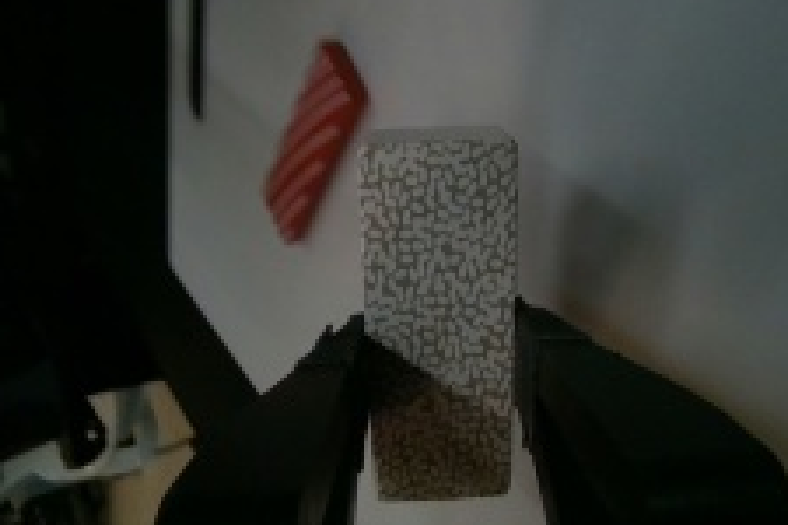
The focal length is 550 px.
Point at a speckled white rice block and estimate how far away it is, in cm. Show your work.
Pixel: (439, 208)
Edges: (365, 315), (513, 315)
Apparent size = 513 − 365 = 148 px
Real size ≈ 3.4 cm
Distance from the camera = focal length × real size ÷ apparent size = 550 × 3.4 ÷ 148 = 12.6 cm
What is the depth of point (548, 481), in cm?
11.9
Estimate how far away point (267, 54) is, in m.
0.234
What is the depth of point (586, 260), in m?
0.149
